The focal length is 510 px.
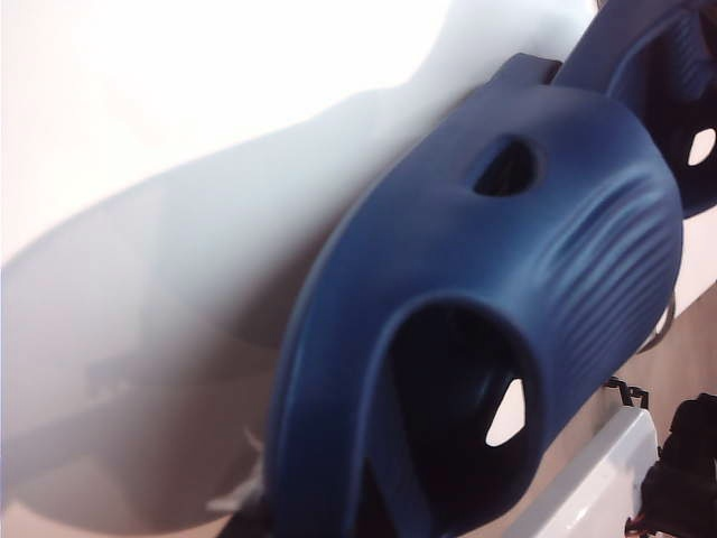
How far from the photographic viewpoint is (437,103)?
0.818 feet

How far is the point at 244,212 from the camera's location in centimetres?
17.4

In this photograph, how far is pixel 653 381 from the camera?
8.764 ft

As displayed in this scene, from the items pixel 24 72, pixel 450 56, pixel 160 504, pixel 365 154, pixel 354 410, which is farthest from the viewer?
pixel 450 56

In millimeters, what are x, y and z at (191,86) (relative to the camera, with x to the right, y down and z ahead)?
(-55, -57, 159)

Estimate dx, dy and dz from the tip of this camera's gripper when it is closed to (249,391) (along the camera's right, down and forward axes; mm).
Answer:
(-33, 5, 85)

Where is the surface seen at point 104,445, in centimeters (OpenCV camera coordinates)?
(-7.5, 5.0, 14.5)

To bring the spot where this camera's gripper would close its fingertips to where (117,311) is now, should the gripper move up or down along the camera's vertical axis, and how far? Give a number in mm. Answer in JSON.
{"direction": "up", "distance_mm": 26}

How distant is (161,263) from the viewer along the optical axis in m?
0.155

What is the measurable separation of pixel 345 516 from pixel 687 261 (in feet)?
2.027

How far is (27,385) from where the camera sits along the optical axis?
13.1 centimetres

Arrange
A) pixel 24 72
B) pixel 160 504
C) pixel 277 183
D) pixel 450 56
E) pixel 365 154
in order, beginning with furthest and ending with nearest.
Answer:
pixel 450 56 → pixel 365 154 → pixel 277 183 → pixel 160 504 → pixel 24 72

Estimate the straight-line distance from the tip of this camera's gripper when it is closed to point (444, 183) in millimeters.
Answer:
77

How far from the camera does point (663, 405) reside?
2.805m

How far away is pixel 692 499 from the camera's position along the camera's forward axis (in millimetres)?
469

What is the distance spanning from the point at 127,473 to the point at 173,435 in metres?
0.016

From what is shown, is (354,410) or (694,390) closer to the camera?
(354,410)

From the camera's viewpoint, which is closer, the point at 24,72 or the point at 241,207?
the point at 24,72

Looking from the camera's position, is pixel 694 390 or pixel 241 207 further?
pixel 694 390

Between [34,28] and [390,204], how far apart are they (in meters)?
0.101

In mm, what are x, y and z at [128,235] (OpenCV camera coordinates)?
(-69, -10, 147)

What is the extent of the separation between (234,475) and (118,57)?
0.450 ft

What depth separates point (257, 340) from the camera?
18.1 centimetres

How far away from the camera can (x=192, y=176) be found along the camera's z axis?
160 millimetres

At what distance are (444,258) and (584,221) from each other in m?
0.039

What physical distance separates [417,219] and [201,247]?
77 mm

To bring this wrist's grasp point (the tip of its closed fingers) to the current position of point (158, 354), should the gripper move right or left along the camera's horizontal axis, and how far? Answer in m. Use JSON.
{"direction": "left", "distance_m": 0.054}
